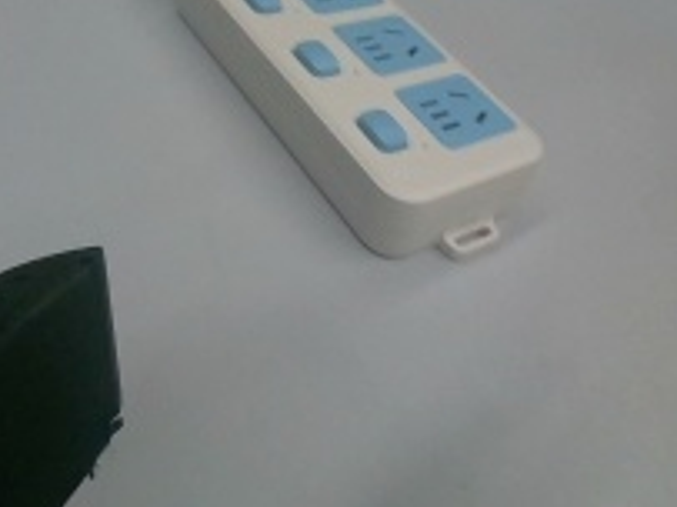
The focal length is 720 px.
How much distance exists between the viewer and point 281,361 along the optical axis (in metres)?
0.209

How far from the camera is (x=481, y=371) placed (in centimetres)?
21.7

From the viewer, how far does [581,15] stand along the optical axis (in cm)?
37.8

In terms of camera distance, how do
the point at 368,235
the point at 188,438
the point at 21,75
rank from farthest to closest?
the point at 21,75, the point at 368,235, the point at 188,438

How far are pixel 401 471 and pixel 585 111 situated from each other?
0.655ft

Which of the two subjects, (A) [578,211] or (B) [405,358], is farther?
(A) [578,211]

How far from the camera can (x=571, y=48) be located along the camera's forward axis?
353 mm

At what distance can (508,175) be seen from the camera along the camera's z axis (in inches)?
9.40

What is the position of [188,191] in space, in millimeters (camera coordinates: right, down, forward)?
(-49, -21, 246)

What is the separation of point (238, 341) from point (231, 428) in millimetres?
27

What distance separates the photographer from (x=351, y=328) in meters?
0.220

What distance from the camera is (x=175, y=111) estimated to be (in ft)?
0.889

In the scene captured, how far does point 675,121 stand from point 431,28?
0.406 ft

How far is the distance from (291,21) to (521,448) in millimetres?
174

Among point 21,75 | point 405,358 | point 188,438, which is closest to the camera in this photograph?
point 188,438

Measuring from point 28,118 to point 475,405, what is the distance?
0.586ft

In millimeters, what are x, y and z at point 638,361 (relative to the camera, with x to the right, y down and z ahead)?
(98, 35, 230)

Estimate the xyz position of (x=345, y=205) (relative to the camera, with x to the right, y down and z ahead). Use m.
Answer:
(0.003, -0.016, 0.243)

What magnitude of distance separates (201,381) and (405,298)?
69 mm

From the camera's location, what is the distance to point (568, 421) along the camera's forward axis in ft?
0.690

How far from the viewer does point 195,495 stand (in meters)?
0.181

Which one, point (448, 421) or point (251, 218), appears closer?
point (448, 421)

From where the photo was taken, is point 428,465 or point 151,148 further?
point 151,148
